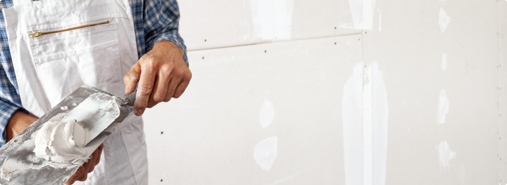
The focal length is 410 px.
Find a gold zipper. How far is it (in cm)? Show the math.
Pixel: (65, 30)
Edges: (29, 35), (108, 21)
Size in pixels = √((108 - 29)² + (35 - 21)²) = 80 px
Real size ≈ 15.7 cm
Distance = focal length · real size / size in pixels = 410 · 15.7 / 80 = 80.5 cm
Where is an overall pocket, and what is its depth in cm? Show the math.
Pixel: (78, 61)
Edges: (35, 68), (118, 53)
Size in pixels = √((118 - 35)² + (68 - 53)²) = 84 px
Real size ≈ 17.4 cm
Distance = focal length · real size / size in pixels = 410 · 17.4 / 84 = 84.9 cm
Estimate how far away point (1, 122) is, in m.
0.784
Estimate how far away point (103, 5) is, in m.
0.870
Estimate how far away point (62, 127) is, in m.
0.737
